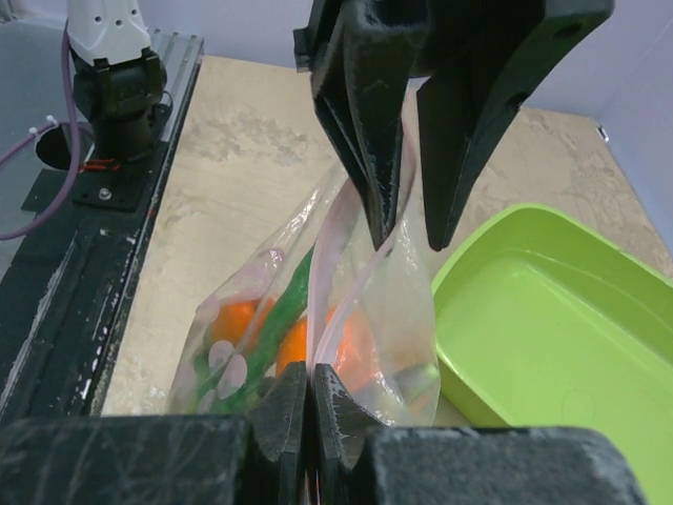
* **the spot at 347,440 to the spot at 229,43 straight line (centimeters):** 80.7
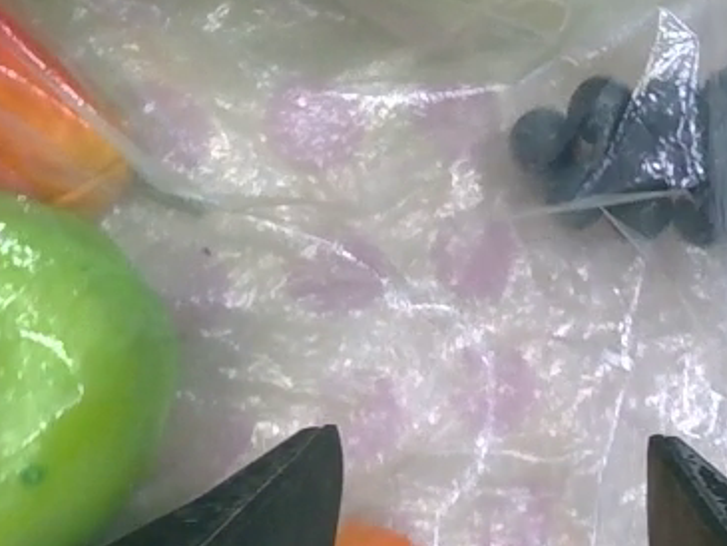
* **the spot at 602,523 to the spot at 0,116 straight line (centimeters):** 19.1
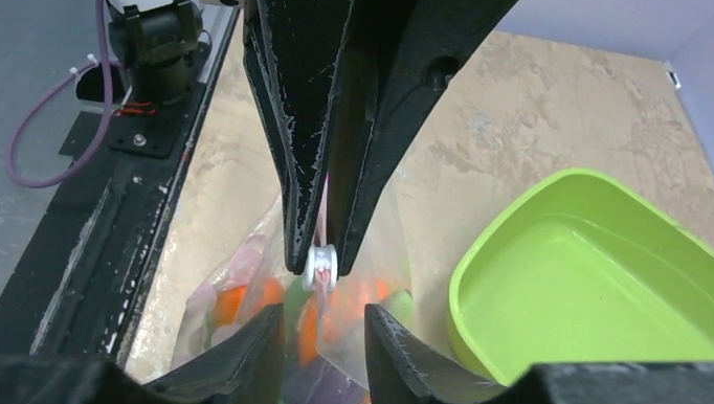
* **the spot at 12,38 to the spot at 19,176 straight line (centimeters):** 22.7
